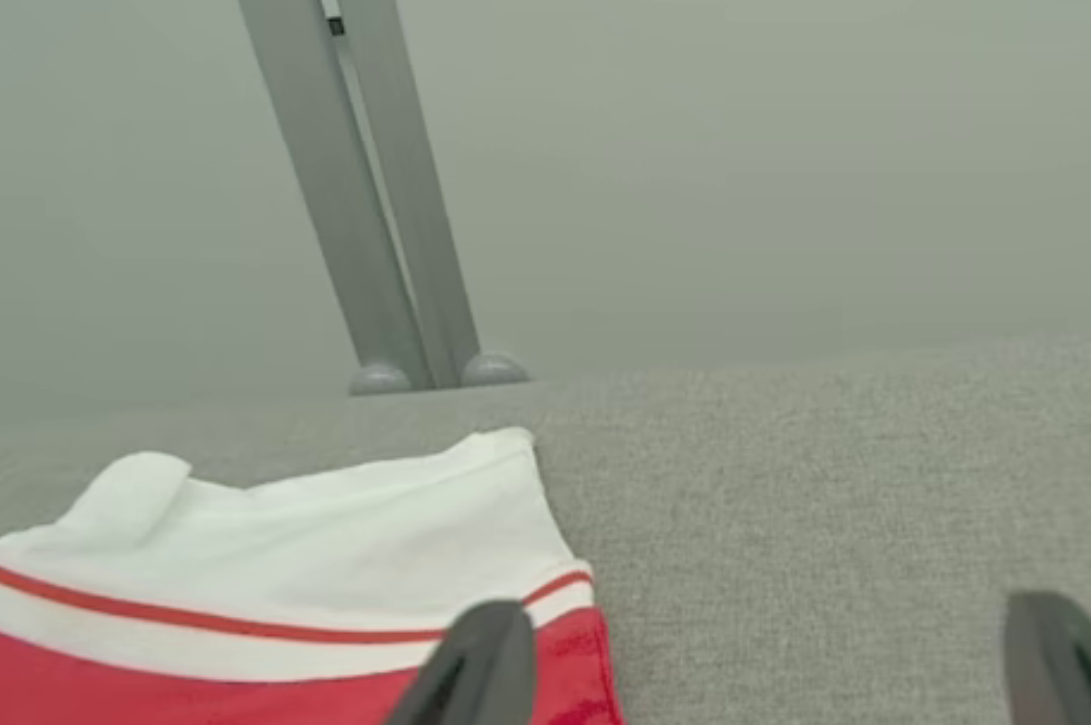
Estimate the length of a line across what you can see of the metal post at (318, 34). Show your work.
Actual span ≈ 7.7 cm
Endpoints: (257, 53), (396, 11)
Span in pixels = √((396 − 257)² + (53 − 11)²) = 145 px
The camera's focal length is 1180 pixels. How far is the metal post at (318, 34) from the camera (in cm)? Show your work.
Depth = focal length × actual span ÷ span in pixels = 1180 × 7.7 ÷ 145 = 62.7 cm
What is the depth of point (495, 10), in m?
0.59
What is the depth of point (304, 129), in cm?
63.0
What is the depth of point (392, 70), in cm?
61.1
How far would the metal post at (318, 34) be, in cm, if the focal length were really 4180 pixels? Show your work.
Depth = focal length × actual span ÷ span in pixels = 4180 × 7.7 ÷ 145 = 222.0 cm
